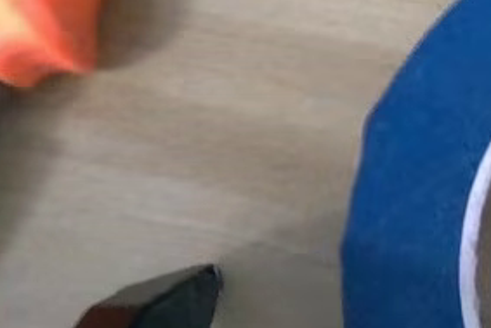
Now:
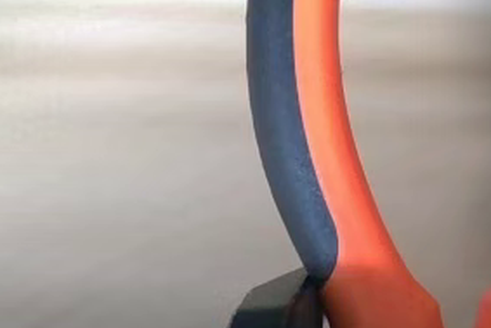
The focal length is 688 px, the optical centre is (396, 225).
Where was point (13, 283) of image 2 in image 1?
out of view
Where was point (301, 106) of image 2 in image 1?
out of view
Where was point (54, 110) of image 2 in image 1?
out of view
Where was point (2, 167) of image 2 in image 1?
out of view
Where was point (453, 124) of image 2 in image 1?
out of view
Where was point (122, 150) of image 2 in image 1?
out of view
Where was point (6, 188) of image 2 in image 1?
out of view
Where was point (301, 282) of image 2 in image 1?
on the gripper
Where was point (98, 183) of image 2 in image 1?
out of view
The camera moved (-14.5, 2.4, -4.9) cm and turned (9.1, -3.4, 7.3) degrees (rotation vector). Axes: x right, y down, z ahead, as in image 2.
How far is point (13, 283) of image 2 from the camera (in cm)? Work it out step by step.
Same point in image 1: out of view, so can't triangulate
Estimated depth ≈ 15.4 cm
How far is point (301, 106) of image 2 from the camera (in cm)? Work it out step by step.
Same point in image 1: out of view, so can't triangulate
Estimated depth ≈ 8.4 cm
